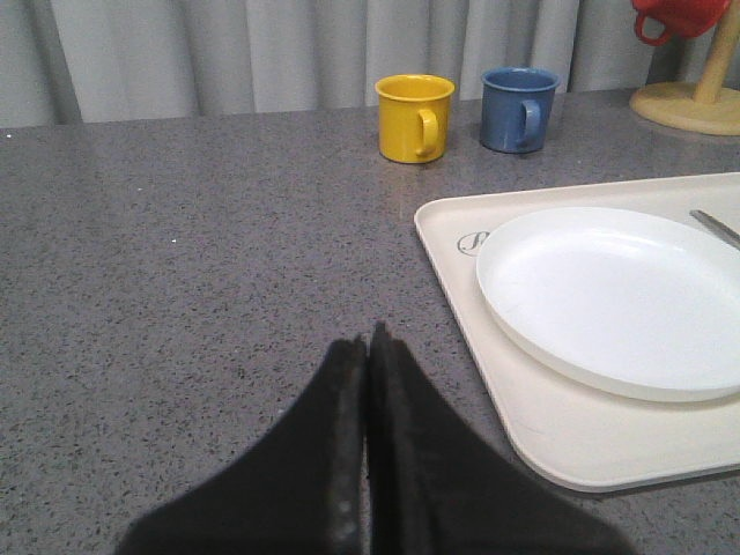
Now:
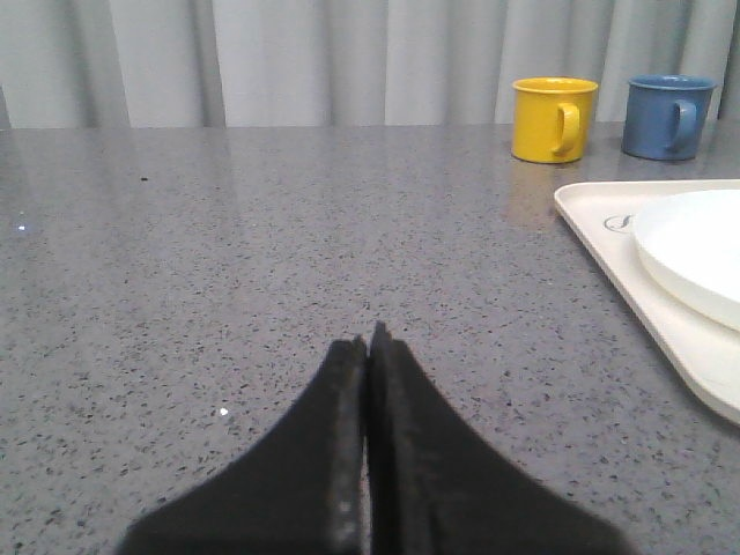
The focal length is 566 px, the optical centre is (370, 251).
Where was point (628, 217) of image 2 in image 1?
[478, 235]
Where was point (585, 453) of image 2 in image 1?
hidden
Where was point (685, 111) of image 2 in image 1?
[530, 112]
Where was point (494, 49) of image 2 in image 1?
[359, 32]
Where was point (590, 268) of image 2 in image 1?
[441, 303]
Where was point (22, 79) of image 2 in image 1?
out of view
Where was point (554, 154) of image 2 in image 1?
[418, 156]
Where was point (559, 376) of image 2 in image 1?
hidden
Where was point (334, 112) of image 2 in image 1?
[201, 100]
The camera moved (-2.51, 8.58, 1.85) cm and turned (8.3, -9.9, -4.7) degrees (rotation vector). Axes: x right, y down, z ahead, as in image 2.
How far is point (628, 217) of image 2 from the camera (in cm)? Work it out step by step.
In image 1: (478, 235)
Lens distortion: small
Without the rotation = (478, 235) rotated by (-8.3, 9.9, 4.7) degrees = (583, 332)
Parallax in y = 332 - 217 = 115 px
Pixels from centre = 332 - 251 = 81 px
Depth = (focal length × move down - pixels from centre × move ahead) / parallax = (566 × 8.58 - 81 × 1.85) / 115 = (4856.28 - 149.85) / 115 = 4706.43 / 115 = 40.9 cm
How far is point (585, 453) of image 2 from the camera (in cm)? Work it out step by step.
In image 1: hidden, so can't triangulate
Depth by eye ≈ 20.7 cm
